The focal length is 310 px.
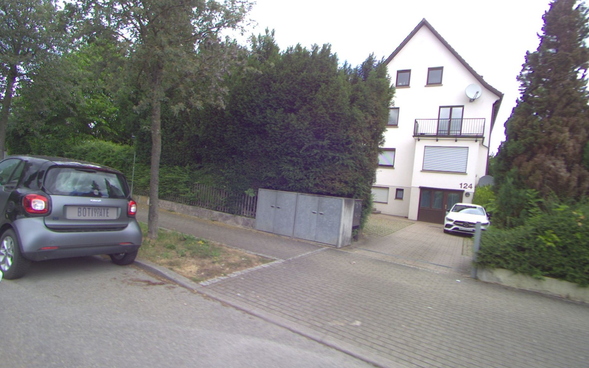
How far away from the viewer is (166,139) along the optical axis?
11.2 meters

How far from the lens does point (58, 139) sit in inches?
636

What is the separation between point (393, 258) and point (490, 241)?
7.00 feet

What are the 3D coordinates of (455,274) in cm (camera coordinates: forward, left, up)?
(678, -352, -189)

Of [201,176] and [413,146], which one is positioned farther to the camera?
[413,146]

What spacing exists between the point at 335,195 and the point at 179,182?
587 cm

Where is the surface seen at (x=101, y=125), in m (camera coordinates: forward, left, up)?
(16.51, 10.06, 2.94)

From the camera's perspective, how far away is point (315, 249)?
7.64 m

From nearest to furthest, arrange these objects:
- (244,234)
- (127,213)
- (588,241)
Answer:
(127,213)
(588,241)
(244,234)

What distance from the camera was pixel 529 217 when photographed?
658cm

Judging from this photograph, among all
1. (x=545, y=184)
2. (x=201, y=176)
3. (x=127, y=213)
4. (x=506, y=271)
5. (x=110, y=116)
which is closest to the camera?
(x=127, y=213)

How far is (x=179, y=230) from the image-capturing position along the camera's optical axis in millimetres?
8314

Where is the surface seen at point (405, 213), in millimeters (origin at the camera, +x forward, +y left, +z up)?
(21401, -7594, -1916)

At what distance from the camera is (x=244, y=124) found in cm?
951

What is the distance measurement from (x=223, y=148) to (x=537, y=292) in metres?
8.81

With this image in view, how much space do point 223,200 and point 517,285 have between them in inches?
316

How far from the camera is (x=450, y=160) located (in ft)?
62.8

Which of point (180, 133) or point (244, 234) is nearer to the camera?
point (244, 234)

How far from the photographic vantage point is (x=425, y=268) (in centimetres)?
692

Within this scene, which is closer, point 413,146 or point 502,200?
point 502,200

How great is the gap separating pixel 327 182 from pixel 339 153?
2.69 ft

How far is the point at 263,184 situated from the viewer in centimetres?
957

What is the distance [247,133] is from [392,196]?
49.3 ft
